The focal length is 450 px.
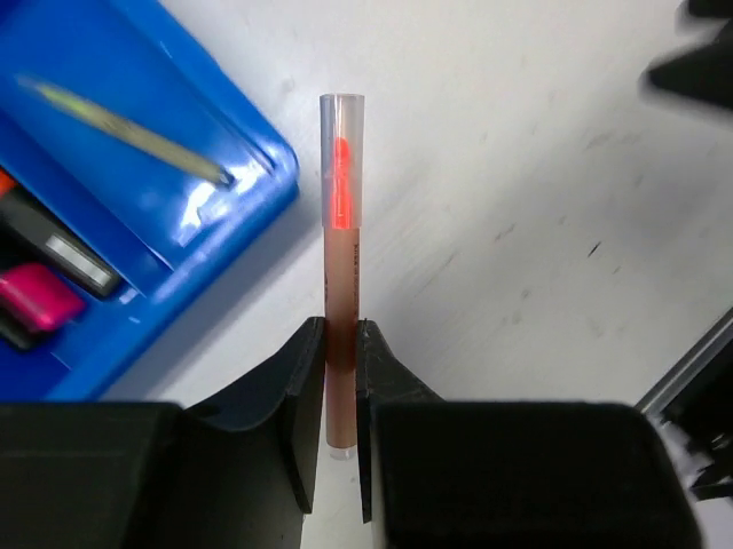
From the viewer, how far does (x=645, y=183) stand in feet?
0.924

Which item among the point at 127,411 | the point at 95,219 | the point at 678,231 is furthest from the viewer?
the point at 678,231

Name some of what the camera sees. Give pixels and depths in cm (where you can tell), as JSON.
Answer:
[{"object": "thin pale-brown pen", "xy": [341, 229], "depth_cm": 13.0}, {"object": "thin pale stick", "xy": [127, 130], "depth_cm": 24.8}, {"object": "blue tray", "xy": [246, 189]}, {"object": "pink-ended marker", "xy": [40, 295], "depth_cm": 24.0}]

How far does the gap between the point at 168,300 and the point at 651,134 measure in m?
0.298

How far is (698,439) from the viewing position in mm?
293

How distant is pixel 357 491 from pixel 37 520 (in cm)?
28.0

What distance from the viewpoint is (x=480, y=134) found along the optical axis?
0.887 ft

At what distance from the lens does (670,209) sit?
28.4 cm

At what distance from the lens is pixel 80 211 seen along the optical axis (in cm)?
23.0

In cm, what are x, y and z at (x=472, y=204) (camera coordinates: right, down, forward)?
(7.0, -4.6, 27.4)

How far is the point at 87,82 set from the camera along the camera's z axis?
0.248m

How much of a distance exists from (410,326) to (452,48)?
16.8 cm

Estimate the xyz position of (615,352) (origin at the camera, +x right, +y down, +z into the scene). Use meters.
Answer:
(0.167, 0.048, 0.290)

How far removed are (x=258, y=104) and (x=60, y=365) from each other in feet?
0.620

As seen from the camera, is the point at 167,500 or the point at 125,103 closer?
the point at 167,500

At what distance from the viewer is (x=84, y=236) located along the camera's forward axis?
0.707ft

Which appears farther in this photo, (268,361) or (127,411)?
(268,361)

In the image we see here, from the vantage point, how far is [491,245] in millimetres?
277
